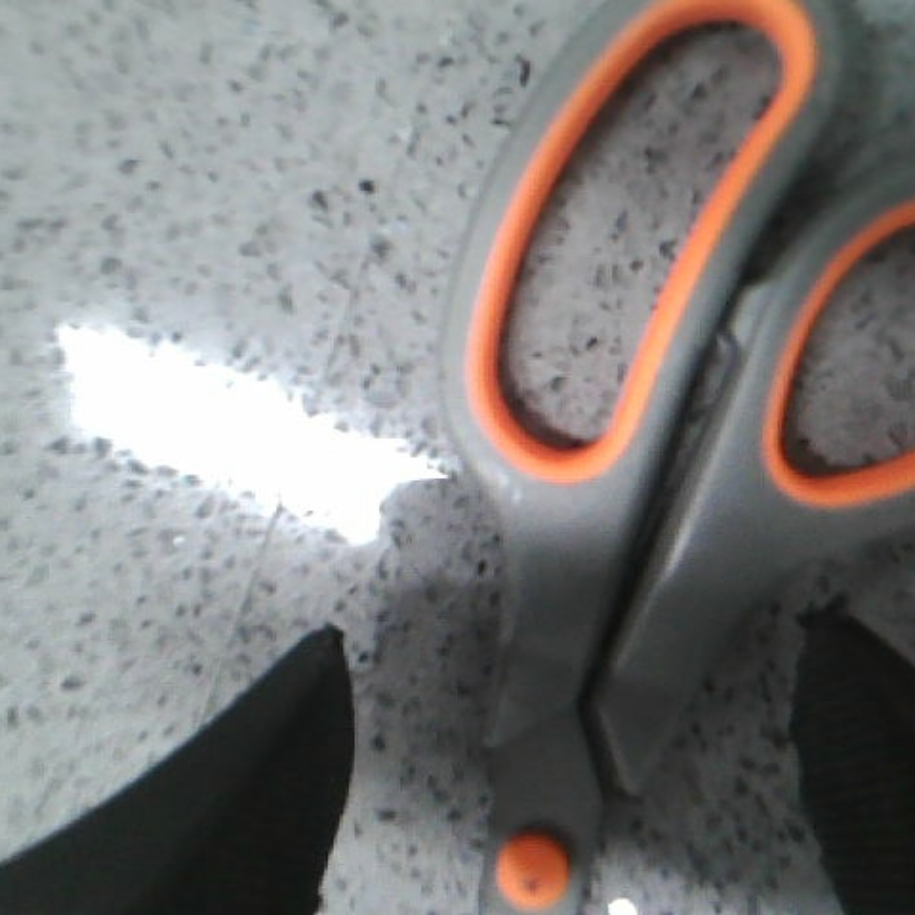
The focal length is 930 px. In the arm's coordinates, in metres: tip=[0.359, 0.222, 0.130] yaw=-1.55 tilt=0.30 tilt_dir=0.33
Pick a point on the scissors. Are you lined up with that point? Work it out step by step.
Scissors: at (630, 477)
Where the gripper would land: (588, 673)
Error right in the image: about 0.007 m
Error up in the image: about 0.027 m
Image right, in the arm's axes = (cos(yaw), sin(yaw)) = (cos(-1.55), sin(-1.55)) = (0.021, -1.000)
Image up, in the arm's axes = (-sin(yaw), cos(yaw)) = (1.000, 0.021)
Move = error right * image right + error up * image up = 0.007 * (0.021, -1.000) + 0.027 * (1.000, 0.021) = (0.027, -0.006) m
Goal = tip + move = (0.359, 0.222) + (0.027, -0.006) = (0.386, 0.216) m
Length of the move = sqrt(0.027^2 + (-0.006)^2) = 0.028 m
Lined up (within 0.02 m)? 0.028 >= 0.02, so no
